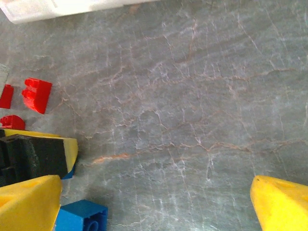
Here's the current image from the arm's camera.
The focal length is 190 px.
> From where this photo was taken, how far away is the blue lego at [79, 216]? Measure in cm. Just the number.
17.0
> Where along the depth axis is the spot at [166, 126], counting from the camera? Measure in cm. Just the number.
17.4
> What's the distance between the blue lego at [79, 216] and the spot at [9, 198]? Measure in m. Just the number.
0.119
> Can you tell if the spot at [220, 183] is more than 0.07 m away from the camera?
yes
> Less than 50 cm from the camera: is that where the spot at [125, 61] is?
yes
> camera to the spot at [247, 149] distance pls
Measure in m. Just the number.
0.138
